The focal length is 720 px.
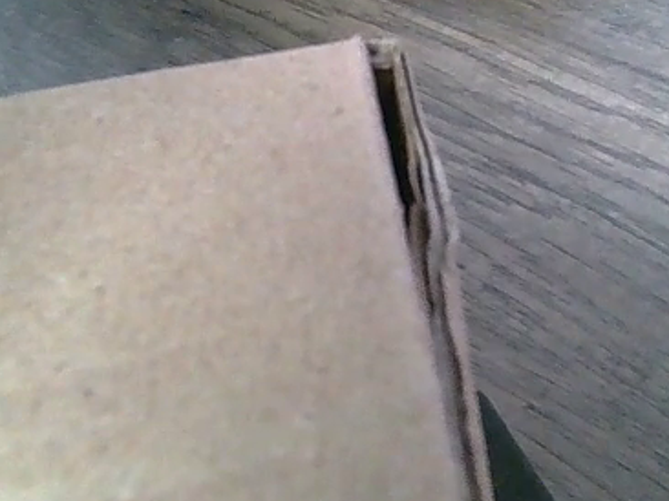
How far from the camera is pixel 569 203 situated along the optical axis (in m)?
0.17

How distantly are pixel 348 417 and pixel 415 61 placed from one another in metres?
0.17

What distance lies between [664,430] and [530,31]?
0.12 meters

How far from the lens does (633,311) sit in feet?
0.48

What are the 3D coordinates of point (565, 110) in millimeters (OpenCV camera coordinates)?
(61, -37, 180)

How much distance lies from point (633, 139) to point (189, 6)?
0.14 m

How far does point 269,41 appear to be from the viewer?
212 millimetres

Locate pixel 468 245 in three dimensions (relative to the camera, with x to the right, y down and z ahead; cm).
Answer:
(3.1, -0.1, 16.3)

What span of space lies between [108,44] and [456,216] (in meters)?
0.12

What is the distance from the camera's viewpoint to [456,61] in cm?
19.6

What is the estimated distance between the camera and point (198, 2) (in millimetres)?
227

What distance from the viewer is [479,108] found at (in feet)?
0.61

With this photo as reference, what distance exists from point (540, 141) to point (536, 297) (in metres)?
0.04

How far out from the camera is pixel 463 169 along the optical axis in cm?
17.5

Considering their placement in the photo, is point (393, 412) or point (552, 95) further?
point (552, 95)

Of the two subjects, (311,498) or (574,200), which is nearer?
(311,498)

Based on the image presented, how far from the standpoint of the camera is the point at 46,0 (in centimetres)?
23.8

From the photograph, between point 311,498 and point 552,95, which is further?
point 552,95

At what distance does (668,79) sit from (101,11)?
0.17m

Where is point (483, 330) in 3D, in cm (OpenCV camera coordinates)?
(3.2, 1.7, 15.1)

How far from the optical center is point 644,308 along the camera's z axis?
148 millimetres
